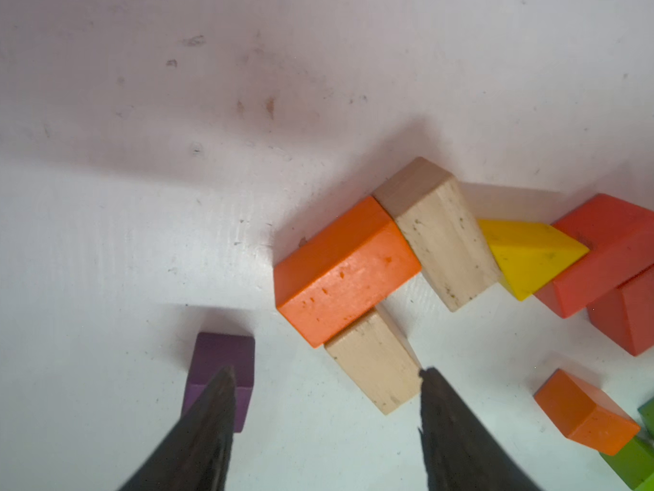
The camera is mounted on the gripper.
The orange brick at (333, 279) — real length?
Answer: 5.8cm
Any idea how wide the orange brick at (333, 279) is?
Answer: 3.9cm
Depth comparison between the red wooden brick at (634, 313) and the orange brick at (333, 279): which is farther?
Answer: the red wooden brick
